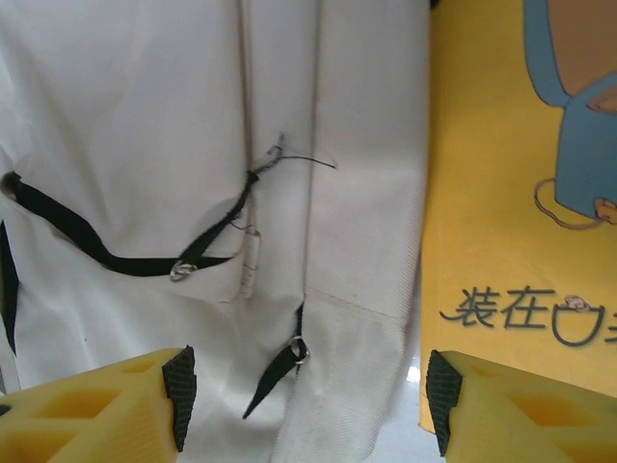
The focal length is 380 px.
> Depth estimate for the spot at pixel (488, 240), please.
(A) 125 mm
(B) 67 mm
(C) 36 mm
(D) 233 mm
(A)
> What depth would a depth sensor at the camera report for the spot at pixel (285, 165)?
(A) 83 mm
(B) 155 mm
(C) 44 mm
(D) 291 mm
(B)
> Please compare the spot at pixel (585, 258) and the spot at pixel (409, 283) and say which is nearer to the camera.
(A) the spot at pixel (585, 258)
(B) the spot at pixel (409, 283)
(A)
> Tell me how far into the scene the spot at pixel (559, 195) sits, measured from the camera.
(A) 203 mm
(B) 372 mm
(C) 681 mm
(D) 111 mm
(D)
> How far off is the spot at pixel (390, 111) from the spot at pixel (585, 258)?
(A) 76 mm
(B) 50 mm
(A)
